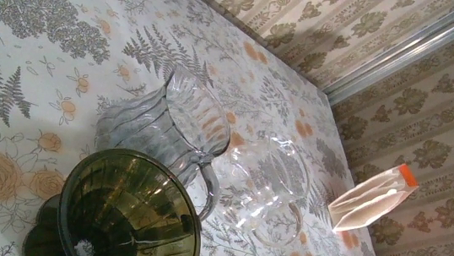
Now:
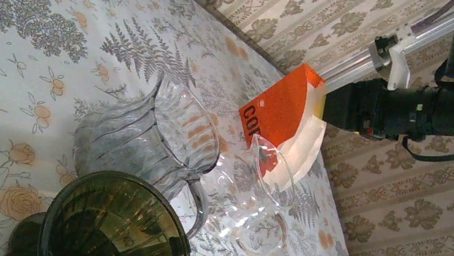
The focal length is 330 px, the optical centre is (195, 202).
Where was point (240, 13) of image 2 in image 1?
[258, 19]
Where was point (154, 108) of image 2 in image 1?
[167, 99]
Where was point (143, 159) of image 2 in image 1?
[158, 146]
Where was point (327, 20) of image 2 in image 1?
[347, 22]
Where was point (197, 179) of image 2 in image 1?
[208, 163]
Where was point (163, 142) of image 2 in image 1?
[174, 126]
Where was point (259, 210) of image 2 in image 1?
[274, 199]
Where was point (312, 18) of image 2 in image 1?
[331, 20]
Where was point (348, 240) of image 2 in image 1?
[375, 242]
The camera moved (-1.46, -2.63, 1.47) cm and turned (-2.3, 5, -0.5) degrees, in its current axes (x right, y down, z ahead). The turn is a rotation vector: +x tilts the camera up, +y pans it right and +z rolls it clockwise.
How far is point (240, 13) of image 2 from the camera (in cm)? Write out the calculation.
In image 1: (258, 19)
Lens distortion: small
Without the rotation = (258, 19) rotated by (2.3, -5, 0.5) degrees = (231, 4)
Disparity in x = 231 - 240 = -9 px, too small to triangulate
Depth by eye: about 63.4 cm
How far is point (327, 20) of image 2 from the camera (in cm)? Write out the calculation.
In image 1: (347, 22)
Lens distortion: small
Without the rotation = (347, 22) rotated by (2.3, -5, 0.5) degrees = (318, 13)
Disparity in x = 318 - 327 = -9 px, too small to triangulate
Depth by eye: about 68.8 cm
